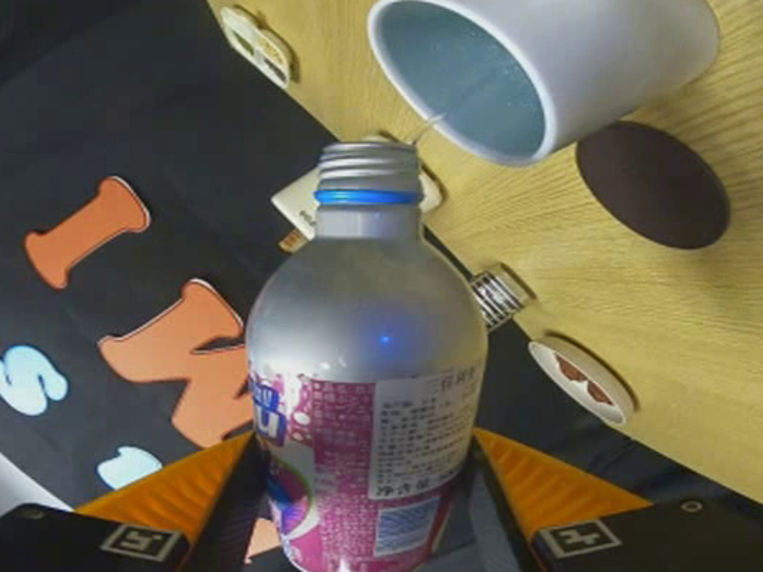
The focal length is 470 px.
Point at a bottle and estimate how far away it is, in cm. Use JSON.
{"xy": [365, 326], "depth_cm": 10.1}
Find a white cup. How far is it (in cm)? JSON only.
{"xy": [537, 43], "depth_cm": 9.7}
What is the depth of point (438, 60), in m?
0.156
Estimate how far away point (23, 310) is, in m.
0.860
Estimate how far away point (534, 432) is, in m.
1.034
